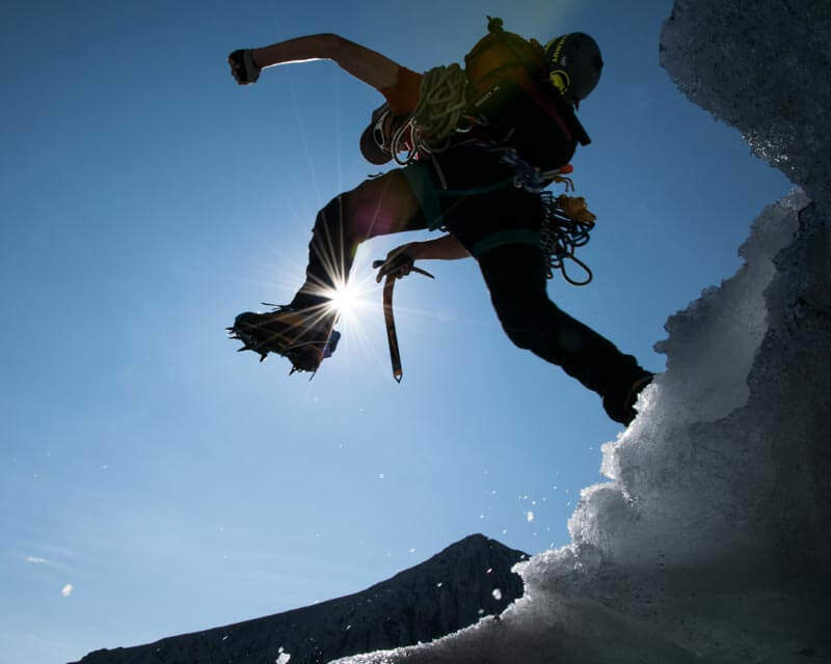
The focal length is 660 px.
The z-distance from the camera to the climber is 2.1 m.
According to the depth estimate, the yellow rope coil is 2.1 m from the camera.
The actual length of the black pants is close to 1.1 m.
